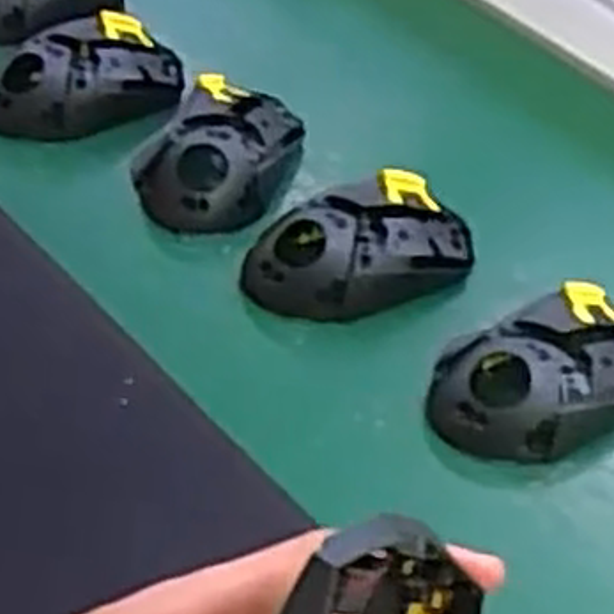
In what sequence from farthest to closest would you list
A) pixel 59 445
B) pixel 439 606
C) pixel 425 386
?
pixel 425 386 → pixel 59 445 → pixel 439 606

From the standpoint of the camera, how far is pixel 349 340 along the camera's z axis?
618 millimetres

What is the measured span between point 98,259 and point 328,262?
0.11 m

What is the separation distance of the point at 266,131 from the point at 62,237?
0.12 m

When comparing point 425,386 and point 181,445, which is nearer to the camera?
point 181,445

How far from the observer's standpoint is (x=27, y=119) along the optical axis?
0.69 meters

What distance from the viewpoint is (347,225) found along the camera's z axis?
2.035 ft

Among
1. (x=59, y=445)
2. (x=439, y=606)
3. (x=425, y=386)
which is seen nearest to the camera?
(x=439, y=606)

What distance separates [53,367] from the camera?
546mm

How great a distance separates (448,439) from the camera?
22.83 inches

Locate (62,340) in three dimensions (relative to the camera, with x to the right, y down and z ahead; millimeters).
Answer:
(-105, 14, 556)

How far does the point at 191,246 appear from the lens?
0.65 metres

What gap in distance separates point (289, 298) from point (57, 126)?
169mm

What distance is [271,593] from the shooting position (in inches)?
14.32

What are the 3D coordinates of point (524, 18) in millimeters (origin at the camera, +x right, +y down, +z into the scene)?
(136, -182, 853)

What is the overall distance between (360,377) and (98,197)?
0.16 metres

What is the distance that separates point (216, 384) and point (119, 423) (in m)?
0.08

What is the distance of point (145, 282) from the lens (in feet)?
2.06

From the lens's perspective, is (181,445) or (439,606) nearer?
(439,606)

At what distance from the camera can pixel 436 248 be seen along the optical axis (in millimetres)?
641

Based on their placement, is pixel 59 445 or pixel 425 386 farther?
pixel 425 386

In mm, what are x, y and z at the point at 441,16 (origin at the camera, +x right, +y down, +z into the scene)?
(82, -180, 830)

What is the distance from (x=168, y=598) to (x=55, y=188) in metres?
0.34
